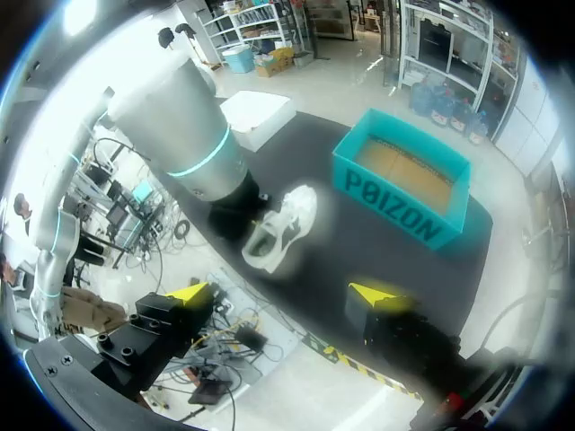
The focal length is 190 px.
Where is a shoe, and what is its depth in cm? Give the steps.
Position in the image: (282, 228)
Endpoints: (250, 264), (315, 192)
Size in pixels = √((315 − 250)² + (264 − 192)²) = 97 px
Actual size ≈ 27.3 cm
Distance from the camera = focal length × actual size ÷ size in pixels = 190 × 27.3 ÷ 97 = 53.5 cm
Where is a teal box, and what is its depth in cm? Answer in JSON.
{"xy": [404, 210], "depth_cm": 42.2}
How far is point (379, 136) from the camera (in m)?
0.607
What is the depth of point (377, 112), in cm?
51.9
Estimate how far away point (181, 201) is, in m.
0.747
